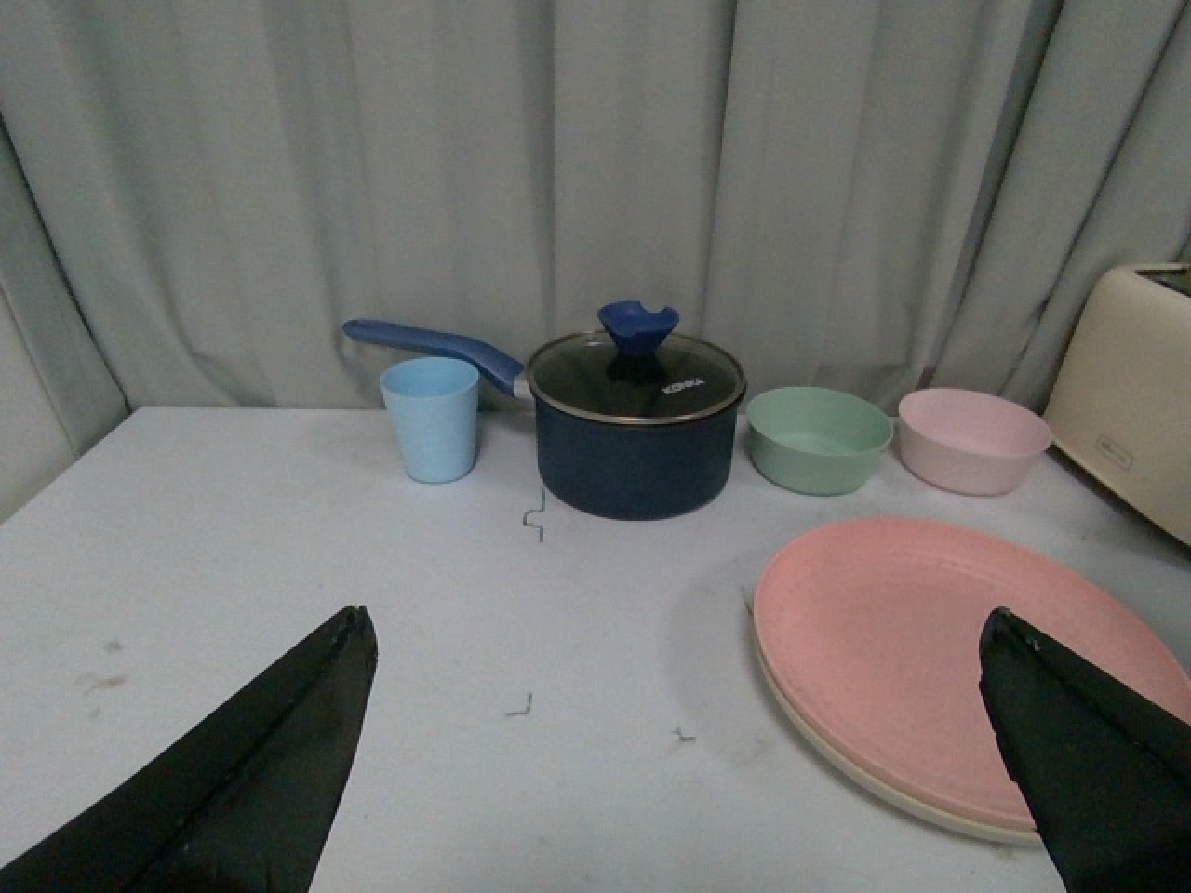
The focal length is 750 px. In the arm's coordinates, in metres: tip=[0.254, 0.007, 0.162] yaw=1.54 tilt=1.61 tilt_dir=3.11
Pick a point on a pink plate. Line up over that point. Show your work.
Pink plate: at (869, 609)
Spot straight below the gripper: below the picture
Offset right in the picture ~ 0.172 m
Offset up in the picture ~ 0.287 m
Picture right, in the arm's axes = (cos(yaw), sin(yaw)) = (cos(1.54), sin(1.54)) = (0.031, 1.000)
Picture up, in the arm's axes = (-sin(yaw), cos(yaw)) = (-1.000, 0.031)
Move = offset right * picture right + offset up * picture up = 0.172 * (0.031, 1.000) + 0.287 * (-1.000, 0.031) = (-0.282, 0.181) m
Goal = tip + move = (0.254, 0.007) + (-0.282, 0.181) = (-0.028, 0.188) m
Length of the move = sqrt((-0.282)**2 + 0.181**2) = 0.335 m
Already lined up (within 0.02 m)? 0.335 >= 0.02, so no
